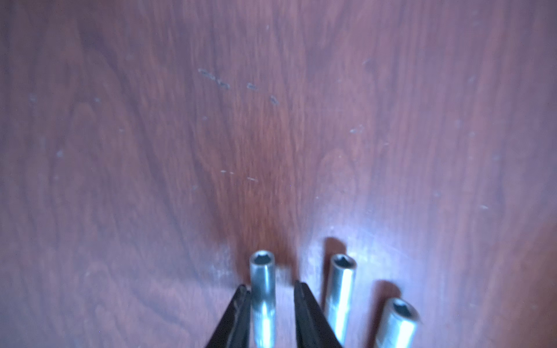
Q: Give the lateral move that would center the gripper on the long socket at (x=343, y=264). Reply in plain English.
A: Taken left-right from the claw, the long socket at (x=343, y=264) is located 32mm right.
